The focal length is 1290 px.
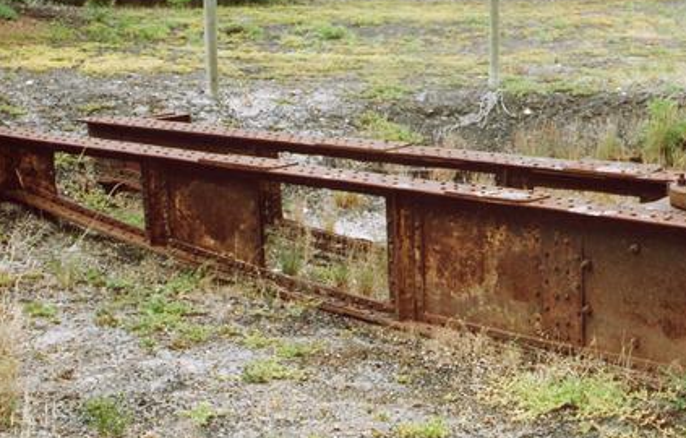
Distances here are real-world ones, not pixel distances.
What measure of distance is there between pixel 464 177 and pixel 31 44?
22.9 feet

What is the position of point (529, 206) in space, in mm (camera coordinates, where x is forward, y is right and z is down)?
(5923, 862, -57)

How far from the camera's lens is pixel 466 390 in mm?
5771

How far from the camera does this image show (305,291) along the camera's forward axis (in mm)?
7183

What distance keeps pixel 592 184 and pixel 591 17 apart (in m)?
13.9

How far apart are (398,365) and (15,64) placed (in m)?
8.36

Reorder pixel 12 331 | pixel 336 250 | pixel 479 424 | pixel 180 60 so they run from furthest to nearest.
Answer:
1. pixel 180 60
2. pixel 336 250
3. pixel 12 331
4. pixel 479 424

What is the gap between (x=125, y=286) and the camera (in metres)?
7.48

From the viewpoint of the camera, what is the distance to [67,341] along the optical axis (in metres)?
6.57

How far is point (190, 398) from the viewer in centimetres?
571

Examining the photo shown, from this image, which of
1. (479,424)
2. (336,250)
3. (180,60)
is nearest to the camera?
(479,424)

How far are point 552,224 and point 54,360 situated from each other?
2.46 m

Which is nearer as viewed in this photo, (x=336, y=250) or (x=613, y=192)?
(x=613, y=192)

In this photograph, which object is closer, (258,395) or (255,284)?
(258,395)

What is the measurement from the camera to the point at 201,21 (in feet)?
61.1

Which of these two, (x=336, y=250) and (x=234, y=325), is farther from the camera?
(x=336, y=250)

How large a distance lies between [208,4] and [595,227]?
753 centimetres

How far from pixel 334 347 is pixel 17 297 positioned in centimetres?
191

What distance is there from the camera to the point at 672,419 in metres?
5.18

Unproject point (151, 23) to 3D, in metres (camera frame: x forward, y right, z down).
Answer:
(17.79, -2.59, -2.65)

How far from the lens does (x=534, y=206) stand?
589cm

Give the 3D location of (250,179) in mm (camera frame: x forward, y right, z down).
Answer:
(7355, -520, -224)

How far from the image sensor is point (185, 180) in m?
7.84
